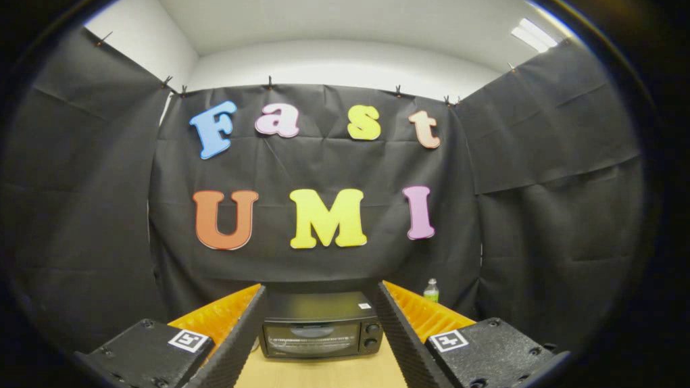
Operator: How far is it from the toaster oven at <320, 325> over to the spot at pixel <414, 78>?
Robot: Just about 79.6in.
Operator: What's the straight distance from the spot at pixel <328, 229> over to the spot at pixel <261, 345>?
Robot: I get 24.6in.
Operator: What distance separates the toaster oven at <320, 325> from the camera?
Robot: The toaster oven at <320, 325> sits about 17.4in away.
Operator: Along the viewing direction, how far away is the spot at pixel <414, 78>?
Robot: Around 61.7in.
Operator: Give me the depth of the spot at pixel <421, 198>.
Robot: I'd estimate 41.8in.
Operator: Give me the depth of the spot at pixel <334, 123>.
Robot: About 43.3in from the camera.
